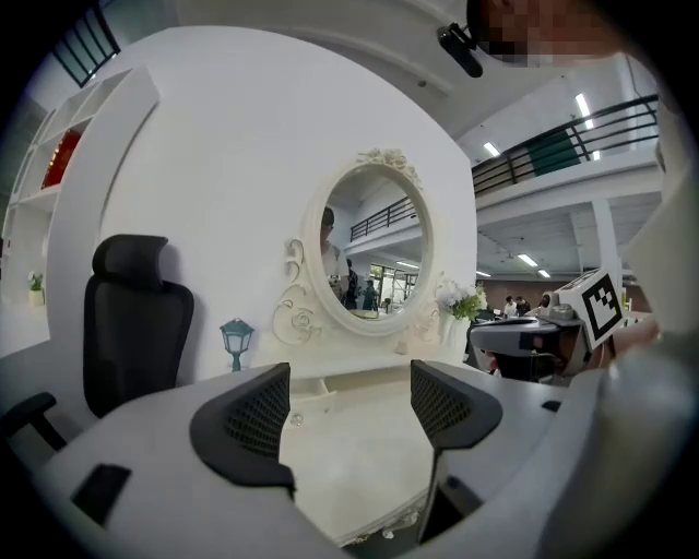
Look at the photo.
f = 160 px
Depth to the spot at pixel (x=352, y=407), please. About 35.8 cm from the camera.
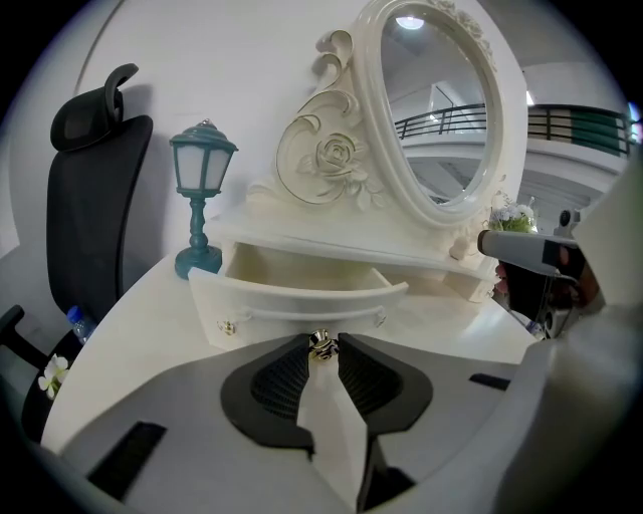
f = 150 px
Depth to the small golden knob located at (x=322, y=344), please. About 9.9 cm from the camera.
